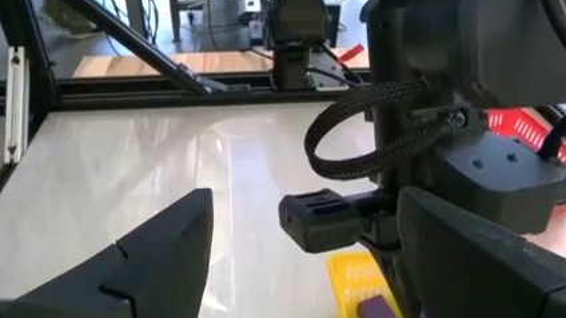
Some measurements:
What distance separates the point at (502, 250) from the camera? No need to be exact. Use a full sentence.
From the lens, the point at (502, 250) is about 3 inches away.
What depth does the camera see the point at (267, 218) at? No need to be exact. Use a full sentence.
From the viewpoint of this photo, the point at (267, 218) is 18 inches away.
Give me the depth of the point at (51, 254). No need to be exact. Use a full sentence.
The point at (51, 254) appears at a camera distance of 17 inches.
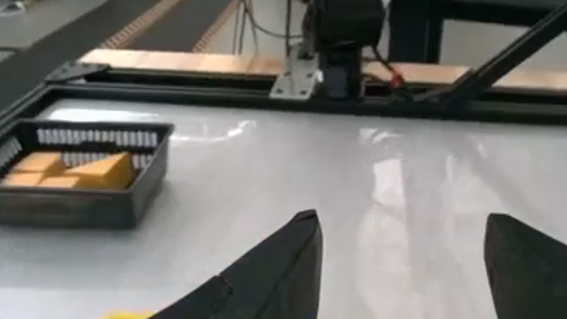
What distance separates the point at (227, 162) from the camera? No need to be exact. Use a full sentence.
From the lens, the point at (227, 162) is about 23 inches away.
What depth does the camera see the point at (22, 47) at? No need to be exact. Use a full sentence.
From the viewpoint of this photo, the point at (22, 47) is 142 inches away.
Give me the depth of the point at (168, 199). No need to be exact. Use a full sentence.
The point at (168, 199) appears at a camera distance of 21 inches.
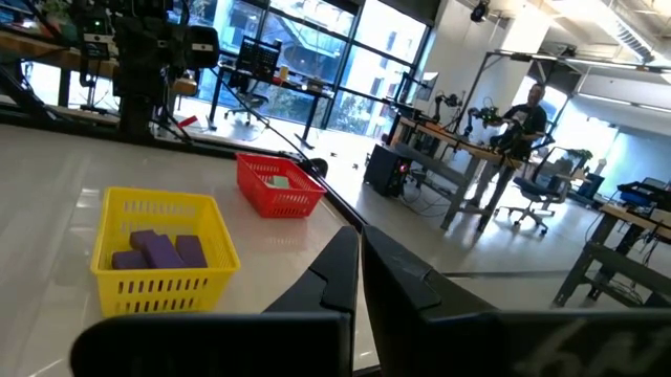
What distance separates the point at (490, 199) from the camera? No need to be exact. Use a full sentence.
From the lens, the point at (490, 199) is about 140 inches away.
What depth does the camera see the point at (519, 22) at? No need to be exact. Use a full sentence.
From the viewpoint of this photo, the point at (519, 22) is 178 inches away.
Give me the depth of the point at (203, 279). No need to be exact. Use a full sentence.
The point at (203, 279) appears at a camera distance of 12 inches.
